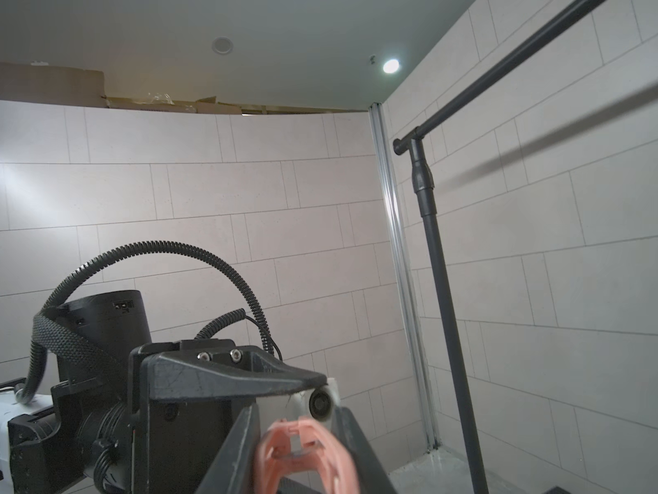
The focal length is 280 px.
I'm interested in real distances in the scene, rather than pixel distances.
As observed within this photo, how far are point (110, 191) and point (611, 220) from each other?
924 mm

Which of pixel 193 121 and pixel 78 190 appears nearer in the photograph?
pixel 78 190

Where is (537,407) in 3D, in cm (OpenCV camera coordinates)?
(39.3, 28.6, 56.9)

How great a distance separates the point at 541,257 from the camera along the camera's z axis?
54.5 centimetres

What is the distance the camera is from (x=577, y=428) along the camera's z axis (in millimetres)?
518

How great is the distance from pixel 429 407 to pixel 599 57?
766 millimetres

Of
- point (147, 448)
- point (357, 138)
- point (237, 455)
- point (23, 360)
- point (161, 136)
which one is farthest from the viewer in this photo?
point (357, 138)

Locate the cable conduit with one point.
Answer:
(167,245)

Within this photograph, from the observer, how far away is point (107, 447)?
0.144 m

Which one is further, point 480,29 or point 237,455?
point 480,29

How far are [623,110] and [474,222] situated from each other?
0.830 ft

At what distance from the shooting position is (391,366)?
31.53 inches

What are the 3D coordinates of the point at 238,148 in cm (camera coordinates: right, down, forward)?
(-24.5, -24.1, 72.2)

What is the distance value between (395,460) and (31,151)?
112.4 cm

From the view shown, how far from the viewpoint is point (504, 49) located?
566 millimetres

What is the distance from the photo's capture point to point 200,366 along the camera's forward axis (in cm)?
13.0

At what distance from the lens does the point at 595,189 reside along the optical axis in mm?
479

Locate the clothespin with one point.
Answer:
[303,453]

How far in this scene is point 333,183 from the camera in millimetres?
818
